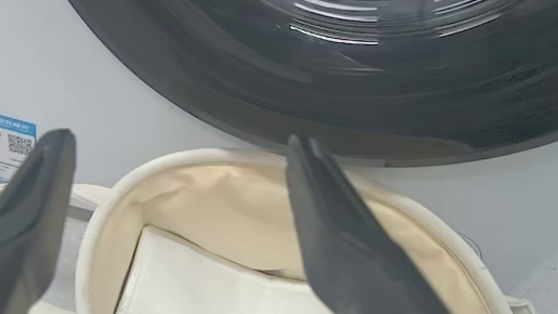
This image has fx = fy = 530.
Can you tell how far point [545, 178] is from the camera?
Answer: approx. 0.509 m
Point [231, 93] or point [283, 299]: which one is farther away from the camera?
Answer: point [283, 299]
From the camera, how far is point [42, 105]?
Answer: approx. 0.499 m
